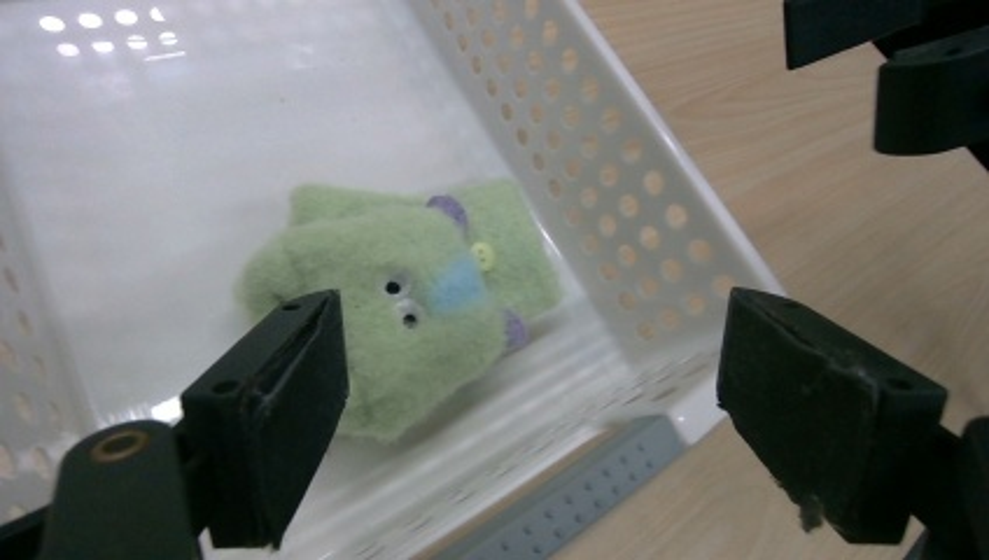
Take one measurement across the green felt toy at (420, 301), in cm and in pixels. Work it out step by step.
Actual span: about 8.0 cm
Opposite edges: (339, 190), (476, 376)
Span in pixels = sqrt((476 - 339)^2 + (376 - 190)^2) = 231 px
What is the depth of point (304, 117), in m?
0.23
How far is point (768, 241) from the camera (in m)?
0.30
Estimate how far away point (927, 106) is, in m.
0.11
